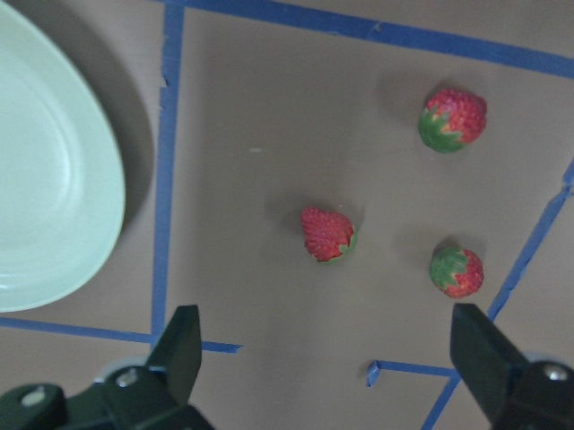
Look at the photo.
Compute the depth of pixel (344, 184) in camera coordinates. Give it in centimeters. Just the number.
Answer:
24.9
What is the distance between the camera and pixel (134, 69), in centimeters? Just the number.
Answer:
21.6
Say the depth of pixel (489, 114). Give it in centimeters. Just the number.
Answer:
22.9
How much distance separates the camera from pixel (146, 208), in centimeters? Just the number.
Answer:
25.6
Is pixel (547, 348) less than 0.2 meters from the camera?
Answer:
No.
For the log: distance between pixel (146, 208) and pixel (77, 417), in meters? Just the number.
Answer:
0.174
